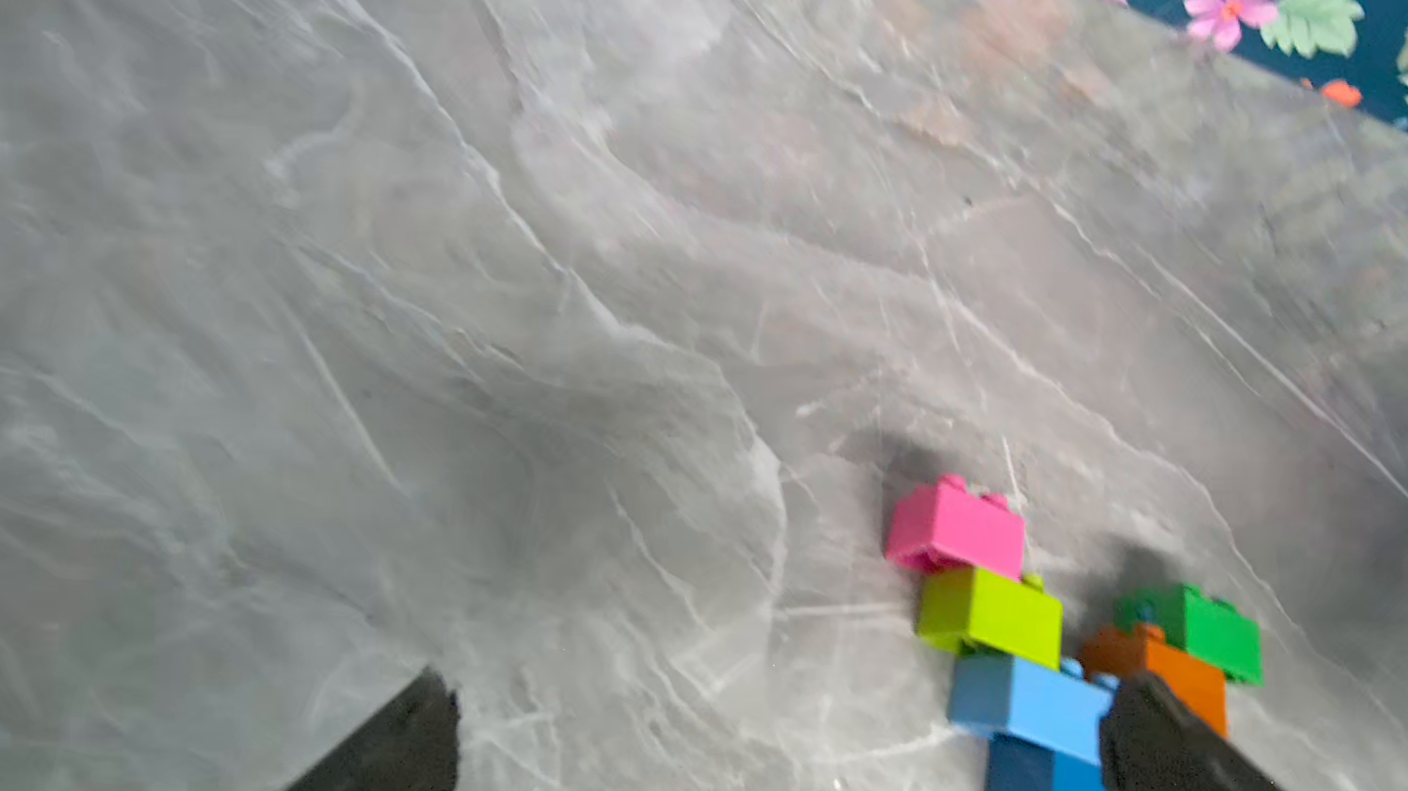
### In the picture, is moving to the pink brick seen at (951,527) from the centre a move towards or away from the right edge?
towards

### Moving the pink brick seen at (951,527) away from the photo's centre by pulling: which side is the puller on, right or left?
right

